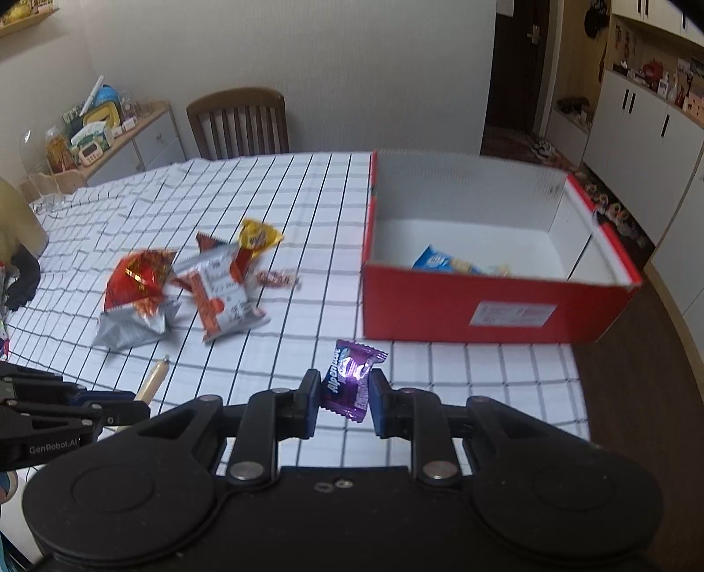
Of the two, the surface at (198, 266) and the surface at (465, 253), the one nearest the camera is the surface at (198, 266).
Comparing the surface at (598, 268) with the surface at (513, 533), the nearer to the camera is the surface at (513, 533).
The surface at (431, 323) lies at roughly 28 cm from the camera.
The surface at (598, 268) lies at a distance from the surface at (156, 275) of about 52 cm.
